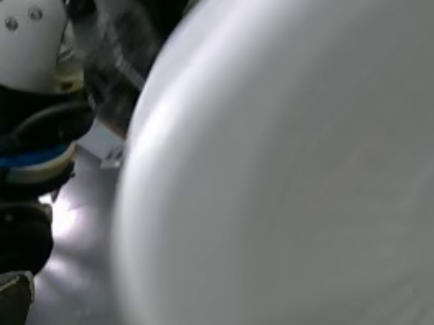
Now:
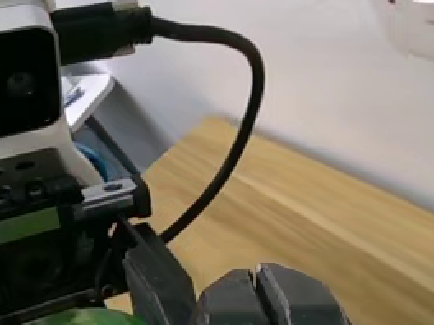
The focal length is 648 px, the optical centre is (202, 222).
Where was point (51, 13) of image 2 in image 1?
out of view
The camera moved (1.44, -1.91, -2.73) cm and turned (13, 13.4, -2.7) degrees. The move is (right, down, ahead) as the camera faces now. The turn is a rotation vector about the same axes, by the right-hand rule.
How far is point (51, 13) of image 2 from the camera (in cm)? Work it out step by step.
Same point in image 1: out of view, so can't triangulate
Depth ≈ 18.4 cm
